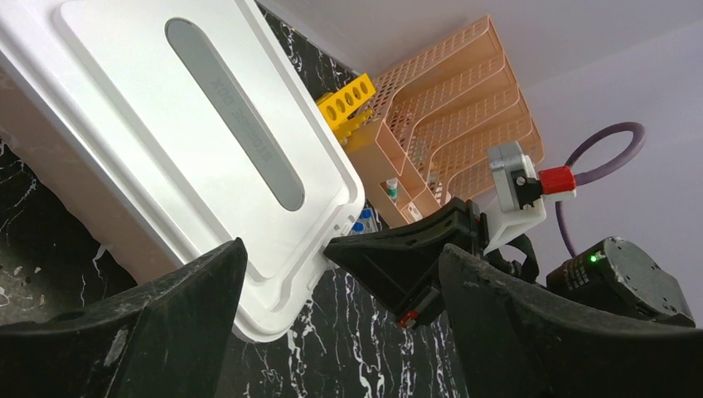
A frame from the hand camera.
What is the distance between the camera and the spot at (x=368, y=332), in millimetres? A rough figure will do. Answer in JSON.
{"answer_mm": 586}

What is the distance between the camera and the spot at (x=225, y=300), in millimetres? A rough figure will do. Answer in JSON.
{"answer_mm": 124}

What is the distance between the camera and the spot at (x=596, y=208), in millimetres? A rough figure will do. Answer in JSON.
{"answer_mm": 739}

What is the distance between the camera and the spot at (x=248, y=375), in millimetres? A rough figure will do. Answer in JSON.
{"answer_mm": 398}

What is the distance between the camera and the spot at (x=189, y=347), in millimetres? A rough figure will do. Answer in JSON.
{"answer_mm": 97}

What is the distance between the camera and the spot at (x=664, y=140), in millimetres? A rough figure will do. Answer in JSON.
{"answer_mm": 695}

